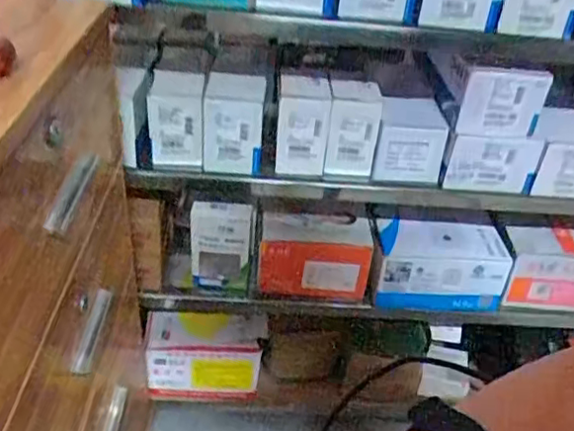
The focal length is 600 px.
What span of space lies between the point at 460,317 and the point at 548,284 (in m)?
0.14

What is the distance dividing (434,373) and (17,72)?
0.82 metres

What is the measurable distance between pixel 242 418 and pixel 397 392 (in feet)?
0.92

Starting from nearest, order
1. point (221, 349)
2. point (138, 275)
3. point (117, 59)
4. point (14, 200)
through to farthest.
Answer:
point (14, 200), point (117, 59), point (138, 275), point (221, 349)

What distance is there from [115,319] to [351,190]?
0.40 m

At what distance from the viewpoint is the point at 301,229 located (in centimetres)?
89.8

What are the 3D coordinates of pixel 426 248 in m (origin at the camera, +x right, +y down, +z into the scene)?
(0.205, 0.049, 0.873)

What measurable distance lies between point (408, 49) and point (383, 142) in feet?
0.39

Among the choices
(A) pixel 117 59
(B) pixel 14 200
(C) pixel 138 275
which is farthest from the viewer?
(C) pixel 138 275

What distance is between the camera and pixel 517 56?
0.71 meters

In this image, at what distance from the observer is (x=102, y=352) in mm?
925

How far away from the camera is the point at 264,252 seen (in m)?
0.87

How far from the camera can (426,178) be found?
0.79m

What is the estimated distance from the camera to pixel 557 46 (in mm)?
701

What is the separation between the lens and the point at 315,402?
1076 millimetres

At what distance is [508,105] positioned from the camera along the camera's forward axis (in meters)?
0.72

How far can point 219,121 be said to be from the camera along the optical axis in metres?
0.74

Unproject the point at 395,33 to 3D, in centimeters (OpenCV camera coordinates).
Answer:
(12.8, -21.5, 70.2)

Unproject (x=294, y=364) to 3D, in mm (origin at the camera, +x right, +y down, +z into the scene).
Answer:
(14, 258, 1038)

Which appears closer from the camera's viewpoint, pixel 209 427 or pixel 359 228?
pixel 359 228

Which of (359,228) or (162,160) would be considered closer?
(162,160)

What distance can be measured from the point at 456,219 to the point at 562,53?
28.7 centimetres
